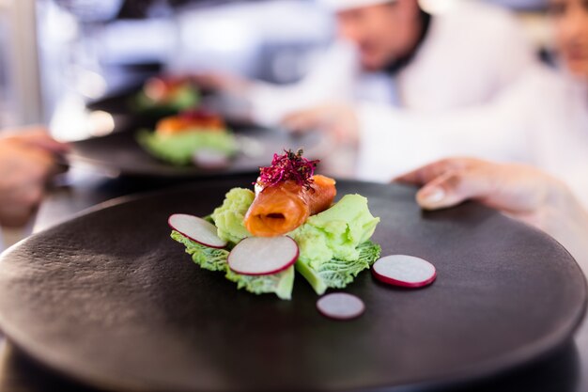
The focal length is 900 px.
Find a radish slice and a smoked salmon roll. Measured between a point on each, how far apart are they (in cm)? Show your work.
Radish slice: at (263, 255), depth: about 45.9 cm
Smoked salmon roll: at (288, 206), depth: about 47.6 cm
Difference across the image: about 2.8 cm
Depth difference = 47.6 - 45.9 = 1.7 cm
Distance = sqrt(difference across the image^2 + depth difference^2) = sqrt(2.8^2 + 1.7^2) = 3.3 cm
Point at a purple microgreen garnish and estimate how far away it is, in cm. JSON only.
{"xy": [288, 169], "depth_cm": 50.4}
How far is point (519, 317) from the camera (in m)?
0.416
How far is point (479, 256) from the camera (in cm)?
48.9
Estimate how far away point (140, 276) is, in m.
0.468
